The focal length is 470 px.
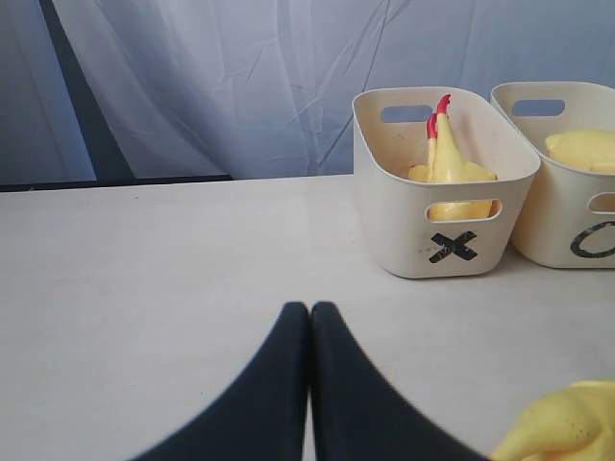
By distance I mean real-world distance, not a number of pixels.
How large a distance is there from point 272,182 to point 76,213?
281 millimetres

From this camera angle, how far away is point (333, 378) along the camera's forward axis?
81 mm

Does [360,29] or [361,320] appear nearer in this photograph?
[361,320]

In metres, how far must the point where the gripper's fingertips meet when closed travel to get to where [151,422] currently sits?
0.364

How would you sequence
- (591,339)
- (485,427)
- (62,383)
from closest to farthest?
(485,427), (62,383), (591,339)

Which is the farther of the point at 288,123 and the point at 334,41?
the point at 288,123

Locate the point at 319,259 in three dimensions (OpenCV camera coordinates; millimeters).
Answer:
(17, 63, 589)

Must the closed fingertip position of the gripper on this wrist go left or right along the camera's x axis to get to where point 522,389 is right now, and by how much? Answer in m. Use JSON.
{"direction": "right", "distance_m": 0.199}

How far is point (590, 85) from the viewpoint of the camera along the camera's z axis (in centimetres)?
68.2

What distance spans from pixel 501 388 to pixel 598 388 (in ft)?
0.322

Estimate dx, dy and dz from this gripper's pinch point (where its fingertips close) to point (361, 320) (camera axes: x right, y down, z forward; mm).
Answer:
(58, 88, 392)

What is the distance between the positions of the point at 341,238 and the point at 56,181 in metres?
0.809

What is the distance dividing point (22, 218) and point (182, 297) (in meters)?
0.290

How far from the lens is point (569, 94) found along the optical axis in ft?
2.278

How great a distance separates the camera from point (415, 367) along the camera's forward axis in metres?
0.464

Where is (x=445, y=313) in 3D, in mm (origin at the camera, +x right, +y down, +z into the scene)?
(152, 114, 519)

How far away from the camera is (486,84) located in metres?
0.830

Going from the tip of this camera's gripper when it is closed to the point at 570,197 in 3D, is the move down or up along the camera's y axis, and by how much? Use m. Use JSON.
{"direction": "up", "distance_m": 0.045}

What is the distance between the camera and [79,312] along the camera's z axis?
521 mm

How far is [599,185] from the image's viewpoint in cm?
48.9

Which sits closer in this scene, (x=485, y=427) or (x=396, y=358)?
(x=485, y=427)

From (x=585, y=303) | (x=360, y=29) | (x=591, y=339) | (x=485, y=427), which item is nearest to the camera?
(x=485, y=427)

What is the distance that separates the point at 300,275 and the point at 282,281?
0.079 ft

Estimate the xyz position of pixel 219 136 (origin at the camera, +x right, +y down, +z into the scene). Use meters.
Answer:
(-0.167, -0.140, 0.911)

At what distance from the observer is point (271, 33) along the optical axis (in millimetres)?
760

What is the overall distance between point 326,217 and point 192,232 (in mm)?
183

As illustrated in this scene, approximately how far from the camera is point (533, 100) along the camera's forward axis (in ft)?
2.287
